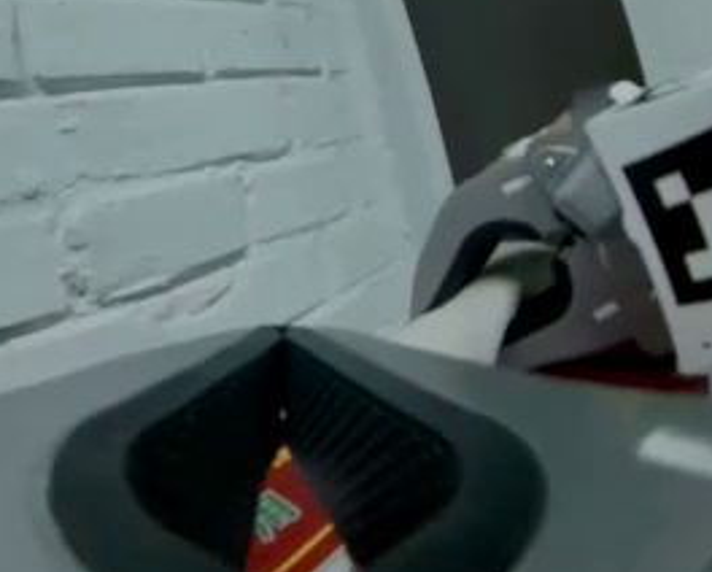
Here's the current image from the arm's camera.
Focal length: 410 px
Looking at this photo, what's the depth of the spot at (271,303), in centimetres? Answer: 29.5 centimetres.
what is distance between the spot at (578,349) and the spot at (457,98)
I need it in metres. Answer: 0.288 metres.
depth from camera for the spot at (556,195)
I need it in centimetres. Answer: 13.9 centimetres.
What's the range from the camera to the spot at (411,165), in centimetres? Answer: 40.0 centimetres.
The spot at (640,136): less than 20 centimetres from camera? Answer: Yes.
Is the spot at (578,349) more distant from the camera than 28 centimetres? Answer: No.
